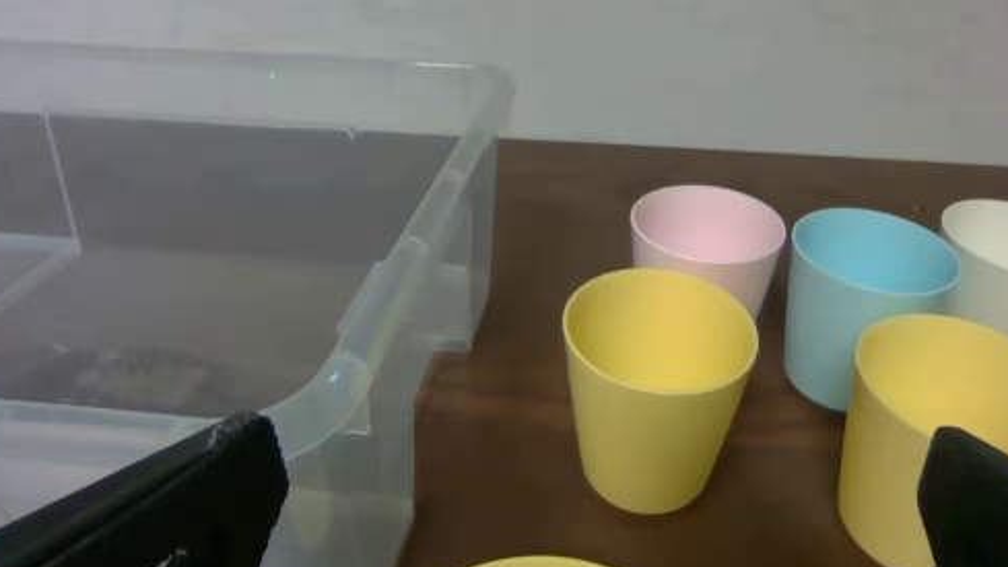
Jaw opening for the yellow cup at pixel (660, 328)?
For the yellow cup at pixel (660, 328), the width is 0.065 meters.
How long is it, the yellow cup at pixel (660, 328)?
Physically, the yellow cup at pixel (660, 328) is about 0.098 meters in length.
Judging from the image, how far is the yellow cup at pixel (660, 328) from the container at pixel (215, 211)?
The distance of the yellow cup at pixel (660, 328) from the container at pixel (215, 211) is about 0.279 meters.
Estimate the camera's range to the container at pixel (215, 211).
The distance from the camera to the container at pixel (215, 211) is 0.395 meters.
